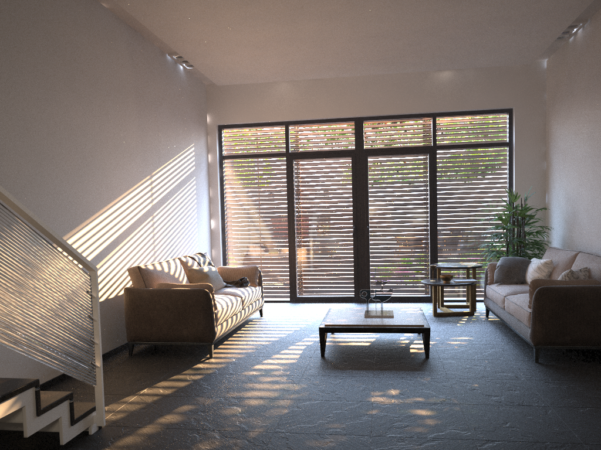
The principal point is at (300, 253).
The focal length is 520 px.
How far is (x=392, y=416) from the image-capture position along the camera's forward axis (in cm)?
345

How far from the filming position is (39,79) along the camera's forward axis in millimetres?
4234

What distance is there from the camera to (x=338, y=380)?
4265 millimetres

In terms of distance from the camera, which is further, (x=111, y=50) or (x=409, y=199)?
(x=409, y=199)

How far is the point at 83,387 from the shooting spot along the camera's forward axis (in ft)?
14.0

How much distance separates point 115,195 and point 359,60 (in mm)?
3642

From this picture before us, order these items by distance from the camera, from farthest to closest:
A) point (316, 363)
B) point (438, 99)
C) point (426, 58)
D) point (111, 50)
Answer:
point (438, 99)
point (426, 58)
point (111, 50)
point (316, 363)

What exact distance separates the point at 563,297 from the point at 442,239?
362 centimetres

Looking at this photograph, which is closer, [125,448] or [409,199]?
[125,448]

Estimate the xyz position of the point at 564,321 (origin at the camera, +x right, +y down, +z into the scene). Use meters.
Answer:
(2.30, 0.59, 4.52)

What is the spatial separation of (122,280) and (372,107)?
4601mm

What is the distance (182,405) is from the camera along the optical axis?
378cm

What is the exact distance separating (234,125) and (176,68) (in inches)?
59.1

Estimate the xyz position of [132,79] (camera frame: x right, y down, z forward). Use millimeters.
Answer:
(-1885, -1955, 5845)

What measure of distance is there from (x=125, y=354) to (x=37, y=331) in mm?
2735

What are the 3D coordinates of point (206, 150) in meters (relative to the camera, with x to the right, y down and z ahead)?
(-1.50, -1.64, 8.28)

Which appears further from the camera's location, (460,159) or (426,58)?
(460,159)

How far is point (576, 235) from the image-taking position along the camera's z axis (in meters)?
6.50

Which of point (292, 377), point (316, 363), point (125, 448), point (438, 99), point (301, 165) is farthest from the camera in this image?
point (301, 165)

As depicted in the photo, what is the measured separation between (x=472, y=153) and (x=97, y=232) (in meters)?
5.58

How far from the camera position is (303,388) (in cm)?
409

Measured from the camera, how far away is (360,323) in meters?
5.04

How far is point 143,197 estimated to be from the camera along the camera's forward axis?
605 centimetres
